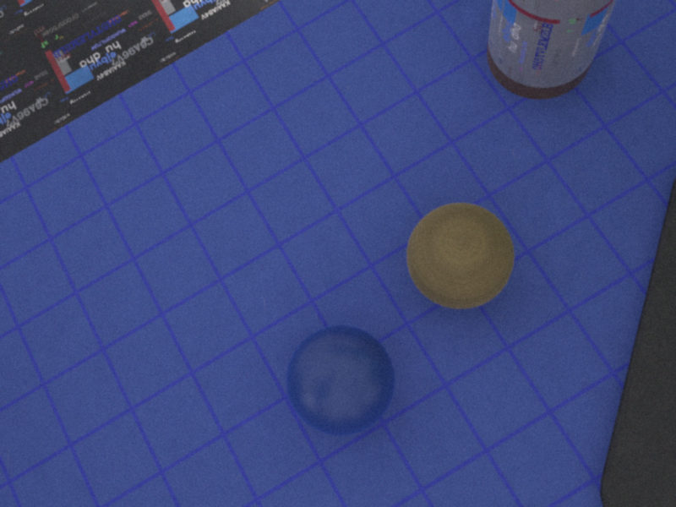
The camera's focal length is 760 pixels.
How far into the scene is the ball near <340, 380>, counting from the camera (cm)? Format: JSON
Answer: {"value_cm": 36.6}
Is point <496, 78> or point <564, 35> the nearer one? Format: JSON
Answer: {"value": "point <564, 35>"}
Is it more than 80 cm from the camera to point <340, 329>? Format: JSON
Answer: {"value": false}
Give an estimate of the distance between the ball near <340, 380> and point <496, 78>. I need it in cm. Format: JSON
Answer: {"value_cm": 21.3}
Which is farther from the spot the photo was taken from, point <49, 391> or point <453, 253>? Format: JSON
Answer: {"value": "point <49, 391>"}
